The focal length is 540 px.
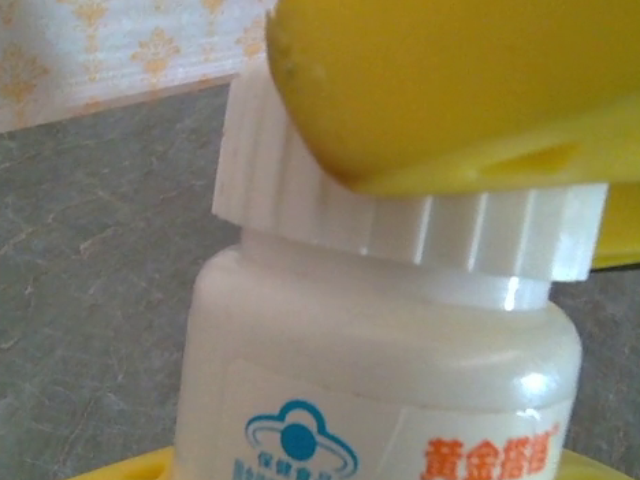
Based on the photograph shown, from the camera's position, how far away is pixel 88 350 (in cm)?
33.1

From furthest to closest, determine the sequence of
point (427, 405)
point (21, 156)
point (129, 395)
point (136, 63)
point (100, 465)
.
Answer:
point (136, 63) → point (21, 156) → point (129, 395) → point (100, 465) → point (427, 405)

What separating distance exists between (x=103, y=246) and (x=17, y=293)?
6.9cm

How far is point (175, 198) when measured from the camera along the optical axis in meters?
0.458

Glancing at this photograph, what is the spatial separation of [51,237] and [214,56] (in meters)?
0.325

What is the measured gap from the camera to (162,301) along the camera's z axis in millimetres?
375

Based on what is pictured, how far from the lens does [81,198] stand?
427 mm

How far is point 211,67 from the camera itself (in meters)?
0.635

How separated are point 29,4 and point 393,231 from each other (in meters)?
0.496

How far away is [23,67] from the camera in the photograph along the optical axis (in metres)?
0.466

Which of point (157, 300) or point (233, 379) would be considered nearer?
point (233, 379)

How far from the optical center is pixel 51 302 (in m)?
0.349

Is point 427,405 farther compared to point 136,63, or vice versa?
point 136,63

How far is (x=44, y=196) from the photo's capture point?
1.371 feet

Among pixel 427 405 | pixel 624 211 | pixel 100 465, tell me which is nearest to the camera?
pixel 427 405

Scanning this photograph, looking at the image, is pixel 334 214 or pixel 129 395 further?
pixel 129 395

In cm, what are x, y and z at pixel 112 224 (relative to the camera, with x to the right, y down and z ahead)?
(-16.0, -1.1, 41.6)

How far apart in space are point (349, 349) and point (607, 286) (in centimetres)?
58.1

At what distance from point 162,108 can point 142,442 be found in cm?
36.4

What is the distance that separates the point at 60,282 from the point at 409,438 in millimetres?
363

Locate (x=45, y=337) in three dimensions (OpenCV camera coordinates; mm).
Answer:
(-170, 60, 330)

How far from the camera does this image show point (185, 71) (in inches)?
23.93

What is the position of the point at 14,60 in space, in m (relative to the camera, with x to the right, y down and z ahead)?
(-0.257, -0.151, 0.456)
